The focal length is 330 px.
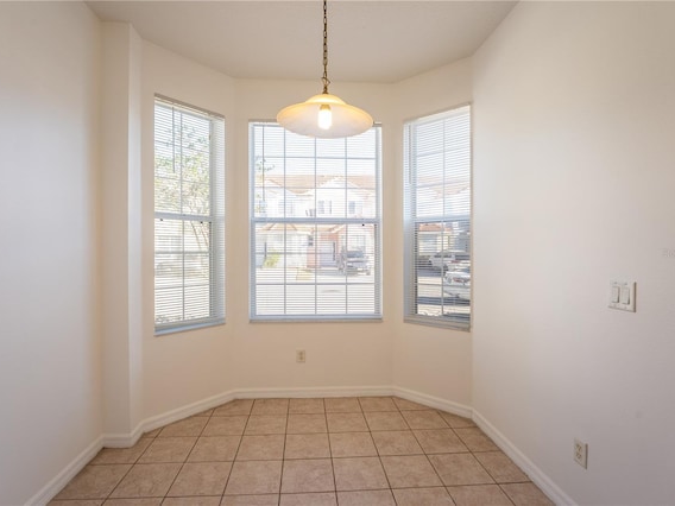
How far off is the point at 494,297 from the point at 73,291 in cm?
260

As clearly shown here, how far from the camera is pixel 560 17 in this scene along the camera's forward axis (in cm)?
166

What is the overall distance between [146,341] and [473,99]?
295 cm

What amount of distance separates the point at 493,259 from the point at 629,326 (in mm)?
955

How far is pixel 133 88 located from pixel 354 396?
2.89 metres

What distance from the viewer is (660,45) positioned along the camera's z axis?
3.96ft

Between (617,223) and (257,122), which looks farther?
(257,122)

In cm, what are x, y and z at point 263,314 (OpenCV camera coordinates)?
(-66, 54, 283)

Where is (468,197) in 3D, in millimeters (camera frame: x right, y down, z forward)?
(991, -419, 2519)

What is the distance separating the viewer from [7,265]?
1.40 meters

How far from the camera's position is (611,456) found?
1.41m

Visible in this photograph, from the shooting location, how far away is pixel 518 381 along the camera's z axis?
6.51 feet

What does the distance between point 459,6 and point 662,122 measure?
1.38 metres

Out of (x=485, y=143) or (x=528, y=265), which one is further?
(x=485, y=143)

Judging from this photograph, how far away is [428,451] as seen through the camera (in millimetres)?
2106

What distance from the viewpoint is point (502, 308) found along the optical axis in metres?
2.15

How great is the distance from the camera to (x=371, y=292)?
9.58ft

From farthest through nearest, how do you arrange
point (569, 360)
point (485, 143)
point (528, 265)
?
point (485, 143)
point (528, 265)
point (569, 360)

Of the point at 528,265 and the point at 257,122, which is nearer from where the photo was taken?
the point at 528,265

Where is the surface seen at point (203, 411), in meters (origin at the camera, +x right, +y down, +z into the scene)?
(-1.07, 1.26, 2.55)

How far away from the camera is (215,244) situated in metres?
2.69

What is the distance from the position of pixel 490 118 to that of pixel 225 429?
113 inches

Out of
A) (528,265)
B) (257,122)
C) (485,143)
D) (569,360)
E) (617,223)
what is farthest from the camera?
(257,122)
